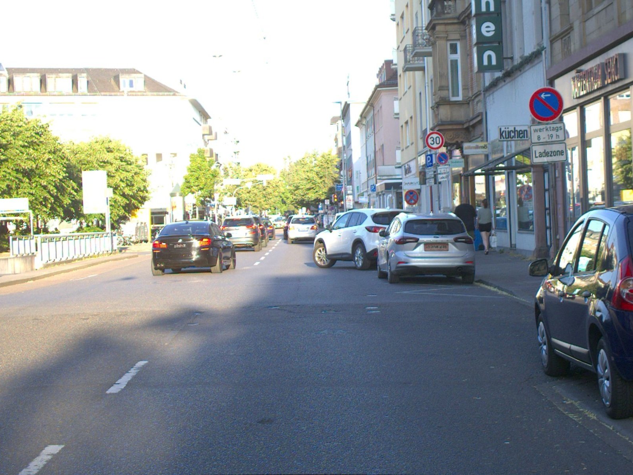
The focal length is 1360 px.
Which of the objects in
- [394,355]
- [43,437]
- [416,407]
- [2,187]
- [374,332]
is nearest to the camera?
[43,437]

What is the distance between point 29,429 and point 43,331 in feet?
29.5

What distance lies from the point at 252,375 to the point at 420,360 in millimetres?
1947

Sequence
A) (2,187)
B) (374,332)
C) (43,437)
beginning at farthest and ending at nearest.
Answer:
(2,187), (374,332), (43,437)

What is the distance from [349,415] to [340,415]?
0.24ft

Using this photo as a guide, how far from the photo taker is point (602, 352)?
10.0 metres

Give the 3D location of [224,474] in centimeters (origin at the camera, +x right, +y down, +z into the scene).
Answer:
(-54, 138, 795)

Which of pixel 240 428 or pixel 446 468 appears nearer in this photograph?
pixel 446 468

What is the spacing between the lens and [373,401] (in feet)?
36.0

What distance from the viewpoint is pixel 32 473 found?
801cm

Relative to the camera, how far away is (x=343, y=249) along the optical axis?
38.4 m

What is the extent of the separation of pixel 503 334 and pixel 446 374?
3.48 meters

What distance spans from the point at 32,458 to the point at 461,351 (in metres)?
6.75

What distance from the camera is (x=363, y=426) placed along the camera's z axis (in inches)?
384

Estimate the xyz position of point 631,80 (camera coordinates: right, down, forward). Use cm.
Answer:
(591, -293, 2550)

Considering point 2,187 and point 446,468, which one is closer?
point 446,468

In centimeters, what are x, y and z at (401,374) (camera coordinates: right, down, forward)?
(79, 127, 1269)

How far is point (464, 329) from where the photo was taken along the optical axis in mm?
16911

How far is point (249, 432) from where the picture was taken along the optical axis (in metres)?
9.41

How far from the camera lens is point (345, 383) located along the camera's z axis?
12.1 m

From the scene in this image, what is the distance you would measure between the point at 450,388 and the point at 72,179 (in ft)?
224

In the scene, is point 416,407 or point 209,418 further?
point 416,407

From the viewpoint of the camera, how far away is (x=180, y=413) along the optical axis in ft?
33.6
